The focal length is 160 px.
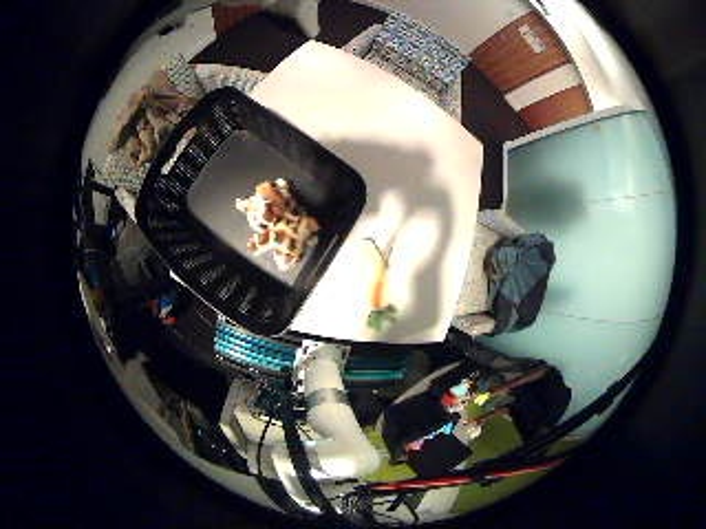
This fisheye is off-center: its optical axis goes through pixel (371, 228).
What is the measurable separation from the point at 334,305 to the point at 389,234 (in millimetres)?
218

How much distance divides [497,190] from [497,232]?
4.257 feet

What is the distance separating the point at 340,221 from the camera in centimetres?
31.9

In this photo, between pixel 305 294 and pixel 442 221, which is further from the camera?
pixel 442 221

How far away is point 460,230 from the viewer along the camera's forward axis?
51.3 cm

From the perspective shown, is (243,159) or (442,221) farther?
(442,221)

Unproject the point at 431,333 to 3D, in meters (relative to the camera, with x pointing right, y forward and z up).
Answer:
(0.184, 0.452, -0.352)

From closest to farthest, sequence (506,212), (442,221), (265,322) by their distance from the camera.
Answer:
(265,322), (442,221), (506,212)

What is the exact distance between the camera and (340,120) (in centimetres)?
38.2

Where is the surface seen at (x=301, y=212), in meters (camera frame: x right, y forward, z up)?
(-0.134, 0.288, 0.022)

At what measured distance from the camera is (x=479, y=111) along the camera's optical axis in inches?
81.12

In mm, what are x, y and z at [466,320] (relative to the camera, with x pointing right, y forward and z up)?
(580, 856, -605)

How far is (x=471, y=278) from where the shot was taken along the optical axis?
0.97 meters

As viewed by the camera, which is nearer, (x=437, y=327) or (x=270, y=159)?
(x=270, y=159)

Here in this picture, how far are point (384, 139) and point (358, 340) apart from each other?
0.54 meters

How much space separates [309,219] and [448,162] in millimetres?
484

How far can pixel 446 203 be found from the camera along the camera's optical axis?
496mm

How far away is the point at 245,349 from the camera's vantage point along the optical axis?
0.29m

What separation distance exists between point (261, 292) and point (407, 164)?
475 mm

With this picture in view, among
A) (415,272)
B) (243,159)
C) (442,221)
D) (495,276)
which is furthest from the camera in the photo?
(495,276)

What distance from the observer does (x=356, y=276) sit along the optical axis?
0.38 meters

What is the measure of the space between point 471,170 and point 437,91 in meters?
0.93

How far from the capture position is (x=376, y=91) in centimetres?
42.6
